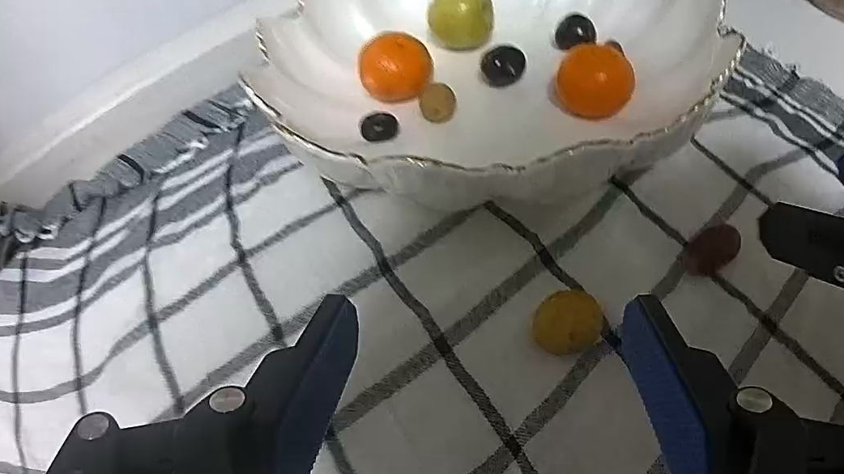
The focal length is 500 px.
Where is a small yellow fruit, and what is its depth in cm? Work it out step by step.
Location: (569, 316)
Edge pixels: (568, 289), (568, 354)
Size in pixels = 354 - 289 = 65 px
Actual size ≈ 2.6 cm
Depth = focal length * actual size / size in pixels = 500 * 2.6 / 65 = 20.0 cm
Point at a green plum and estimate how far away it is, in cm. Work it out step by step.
Location: (462, 17)
Edge pixels: (427, 16), (493, 16)
Size in pixels = 493 - 427 = 66 px
Actual size ≈ 4.6 cm
Depth = focal length * actual size / size in pixels = 500 * 4.6 / 66 = 34.8 cm
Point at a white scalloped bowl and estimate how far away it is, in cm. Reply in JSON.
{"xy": [506, 145], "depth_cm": 28.0}
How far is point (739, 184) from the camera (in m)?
0.25
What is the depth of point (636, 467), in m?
0.15
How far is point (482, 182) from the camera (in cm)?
19.1
